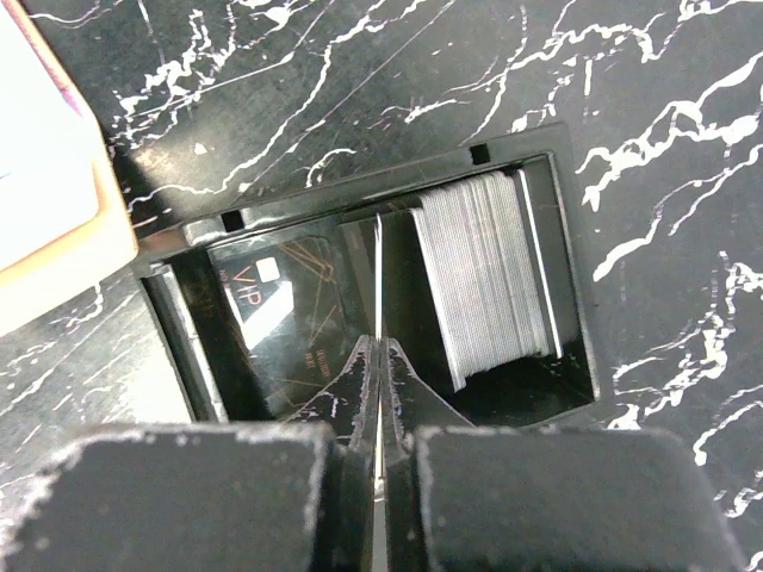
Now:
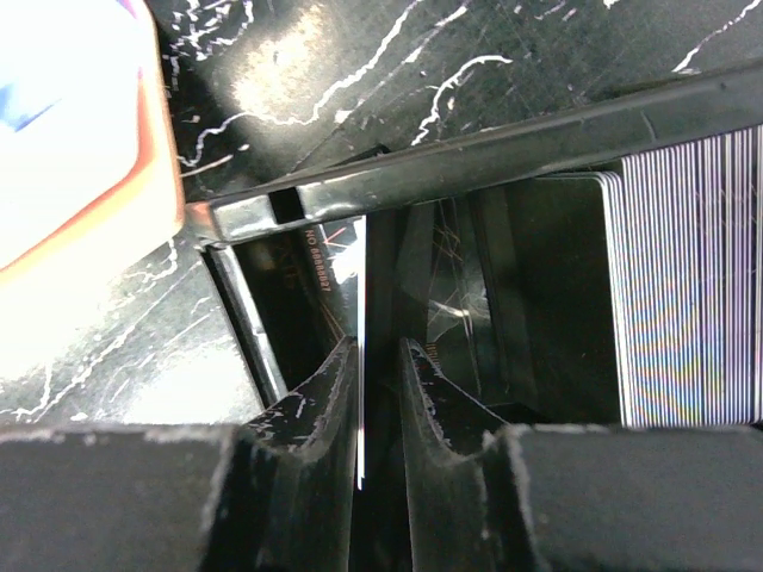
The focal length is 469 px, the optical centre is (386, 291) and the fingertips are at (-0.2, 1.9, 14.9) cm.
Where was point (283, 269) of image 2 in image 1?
[202, 303]
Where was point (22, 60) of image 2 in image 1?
out of view
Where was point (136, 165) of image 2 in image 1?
[95, 213]
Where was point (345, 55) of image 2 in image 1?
[245, 147]
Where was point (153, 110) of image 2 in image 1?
[104, 177]
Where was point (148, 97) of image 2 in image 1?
[99, 169]
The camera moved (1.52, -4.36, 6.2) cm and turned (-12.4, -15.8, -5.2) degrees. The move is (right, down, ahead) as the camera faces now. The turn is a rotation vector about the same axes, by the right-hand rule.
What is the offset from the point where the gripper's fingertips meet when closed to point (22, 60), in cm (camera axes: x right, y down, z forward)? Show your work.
Same point in image 1: out of view, so can't triangulate
Depth ~ 16.5 cm
Right of the camera ~ -13.0 cm
Down from the camera ~ -8.2 cm
From the fingertips = (right, down, depth) - fingertips = (-13.0, -8.2, 16.5) - (-0.2, 1.9, 14.9) = (-12.8, -10.1, 1.6) cm
Is that point where the fingertips would close? no
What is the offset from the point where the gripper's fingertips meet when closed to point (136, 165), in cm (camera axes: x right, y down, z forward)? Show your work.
Same point in image 1: (95, 213)
Lens distortion: small
Without the rotation = (95, 213) rotated by (12.4, 15.8, 5.2) degrees = (251, 99)
Shift in x = 251 - 136 = 115 px
Pixels from centre = 251 - 386 = -135 px
Depth = (focal length * move right - pixels from centre * move ahead) / shift = (469 * 1.52 - (-135) * 6.2) / 115 = (712.88 - (-837)) / 115 = 1549.88 / 115 = 13.5 cm
Right of the camera = (x - centre x) * depth / focal length = (136 - 386) * 13.5 / 469 = -7.2 cm
Down from the camera = (y - centre y) * depth / focal length = (165 - 291) * 13.5 / 469 = -3.6 cm
From the fingertips = (right, down, depth) - fingertips = (-7.2, -3.6, 13.5) - (-0.2, 1.9, 14.9) = (-7.0, -5.5, -1.4) cm
Is that point where the fingertips would close? no
